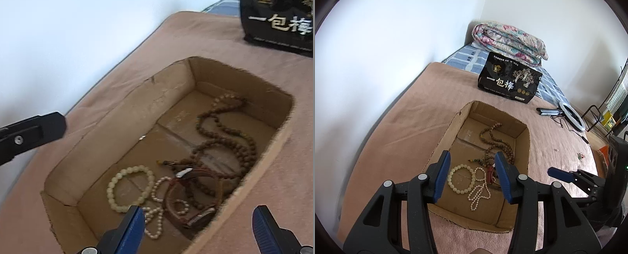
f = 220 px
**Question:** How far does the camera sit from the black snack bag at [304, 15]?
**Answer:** 27.0 centimeters

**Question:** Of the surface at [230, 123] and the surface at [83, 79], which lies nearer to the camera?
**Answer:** The surface at [230, 123]

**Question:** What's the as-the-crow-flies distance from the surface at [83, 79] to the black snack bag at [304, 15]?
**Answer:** 43.8 centimeters

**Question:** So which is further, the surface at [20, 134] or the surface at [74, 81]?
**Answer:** The surface at [74, 81]

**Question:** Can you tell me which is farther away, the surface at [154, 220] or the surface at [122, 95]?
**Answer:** The surface at [122, 95]

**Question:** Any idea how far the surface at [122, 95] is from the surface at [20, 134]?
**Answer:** 27.9 centimeters

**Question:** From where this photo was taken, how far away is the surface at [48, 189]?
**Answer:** 23.3 centimeters

